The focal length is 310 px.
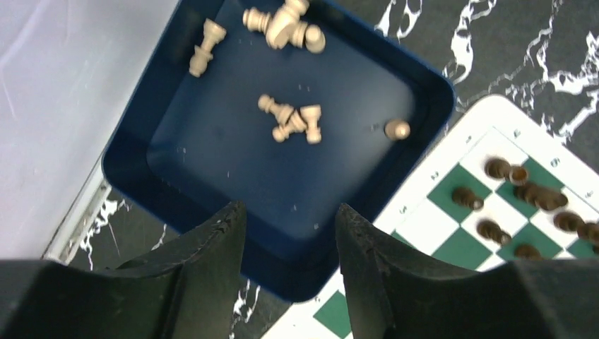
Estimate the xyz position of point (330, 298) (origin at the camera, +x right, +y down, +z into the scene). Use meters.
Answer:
(0.033, 0.113, 0.272)

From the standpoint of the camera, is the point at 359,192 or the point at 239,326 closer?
the point at 359,192

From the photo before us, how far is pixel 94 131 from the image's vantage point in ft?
0.91

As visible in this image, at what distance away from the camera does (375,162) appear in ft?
0.81

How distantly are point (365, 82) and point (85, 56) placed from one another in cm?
21.3

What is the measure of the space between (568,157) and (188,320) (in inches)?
11.31

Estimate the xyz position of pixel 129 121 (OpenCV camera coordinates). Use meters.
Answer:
(-0.116, -0.036, 0.215)

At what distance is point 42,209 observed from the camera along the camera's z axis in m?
0.29

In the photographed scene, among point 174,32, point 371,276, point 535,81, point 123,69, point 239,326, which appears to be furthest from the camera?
point 239,326

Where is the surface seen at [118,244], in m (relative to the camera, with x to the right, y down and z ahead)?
(-0.169, 0.069, 0.291)

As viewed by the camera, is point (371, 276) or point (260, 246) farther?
point (260, 246)

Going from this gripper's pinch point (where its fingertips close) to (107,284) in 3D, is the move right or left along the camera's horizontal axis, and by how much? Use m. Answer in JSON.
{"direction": "left", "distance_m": 0.024}

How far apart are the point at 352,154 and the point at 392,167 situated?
0.110 ft

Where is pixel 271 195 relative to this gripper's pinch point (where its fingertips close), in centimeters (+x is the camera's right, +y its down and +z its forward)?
(-1.7, 0.2, 11.3)

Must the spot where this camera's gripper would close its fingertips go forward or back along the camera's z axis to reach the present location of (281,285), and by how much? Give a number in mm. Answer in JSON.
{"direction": "forward", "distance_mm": 81}

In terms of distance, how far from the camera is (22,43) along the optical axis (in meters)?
0.18

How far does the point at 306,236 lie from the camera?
26.4 centimetres

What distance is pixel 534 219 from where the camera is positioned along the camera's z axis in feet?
0.79

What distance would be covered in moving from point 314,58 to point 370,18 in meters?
0.05

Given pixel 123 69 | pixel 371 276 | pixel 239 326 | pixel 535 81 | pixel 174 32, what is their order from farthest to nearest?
pixel 239 326
pixel 123 69
pixel 535 81
pixel 174 32
pixel 371 276

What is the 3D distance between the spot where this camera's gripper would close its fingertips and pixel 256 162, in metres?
0.12

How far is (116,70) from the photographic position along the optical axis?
0.864ft

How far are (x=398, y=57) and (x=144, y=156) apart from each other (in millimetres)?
218

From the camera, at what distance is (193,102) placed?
25.5cm

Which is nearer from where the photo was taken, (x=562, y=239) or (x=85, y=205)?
(x=562, y=239)

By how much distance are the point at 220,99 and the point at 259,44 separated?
2.15 inches

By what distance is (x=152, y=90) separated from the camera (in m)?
0.22
